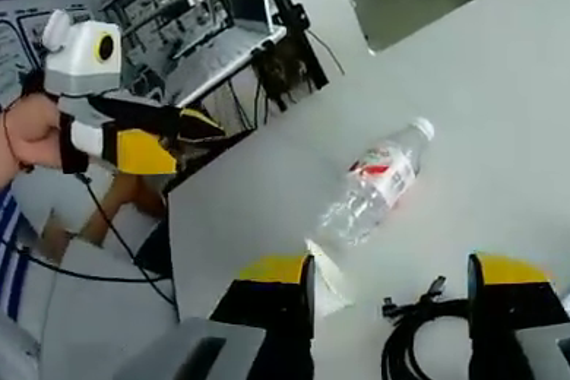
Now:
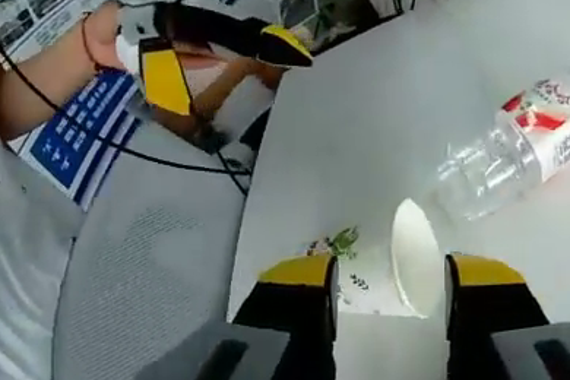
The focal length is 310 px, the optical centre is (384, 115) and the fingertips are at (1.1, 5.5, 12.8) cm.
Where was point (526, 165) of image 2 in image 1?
[374, 200]
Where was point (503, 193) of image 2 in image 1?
[366, 220]
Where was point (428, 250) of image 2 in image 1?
[334, 271]
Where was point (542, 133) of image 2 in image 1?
[377, 177]
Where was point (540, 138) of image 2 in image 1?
[377, 180]
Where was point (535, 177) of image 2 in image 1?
[384, 209]
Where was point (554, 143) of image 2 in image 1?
[388, 182]
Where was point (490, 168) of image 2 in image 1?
[351, 206]
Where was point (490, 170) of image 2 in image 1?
[353, 208]
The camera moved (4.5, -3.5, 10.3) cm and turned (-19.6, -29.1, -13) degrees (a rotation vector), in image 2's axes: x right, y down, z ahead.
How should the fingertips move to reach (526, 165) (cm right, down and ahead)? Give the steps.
Match in image 1: (374, 200)
Lens distortion: large, but it has little effect on this depth
Corrected for the turn = (374, 200) rotated by (19.6, 29.1, 13) degrees = (532, 108)
Shift in y = 108 − 165 = -57 px
Pixels from centre = 108 − 115 = -7 px
Depth = (focal length × move down − pixels from centre × move ahead) / shift = (310 × (-3.5) − (-7) × 10.3) / (-57) = (-1085 − (-72.1)) / (-57) = -1012.9 / (-57) = 17.8 cm
Right of the camera ≈ 9.0 cm
Down from the camera ≈ 3.1 cm
From the fingertips = (right, down, depth) − fingertips = (9.0, 3.1, 17.8) − (1.1, 5.5, 12.8) = (7.9, -2.4, 5.0) cm
Between the fingers? no
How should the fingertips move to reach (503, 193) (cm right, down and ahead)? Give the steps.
Match in image 1: (366, 220)
Lens distortion: small
Corrected for the turn = (366, 220) rotated by (19.6, 29.1, 13) degrees = (517, 125)
Shift in y = 125 − 193 = -68 px
Pixels from centre = 125 − 115 = 10 px
Depth = (focal length × move down − pixels from centre × move ahead) / shift = (310 × (-3.5) − 10 × 10.3) / (-68) = (-1085 − 103) / (-68) = -1188 / (-68) = 17.5 cm
Right of the camera ≈ 7.2 cm
Down from the camera ≈ 4.7 cm
From the fingertips = (right, down, depth) − fingertips = (7.2, 4.7, 17.5) − (1.1, 5.5, 12.8) = (6.1, -0.8, 4.7) cm
Between the fingers? no
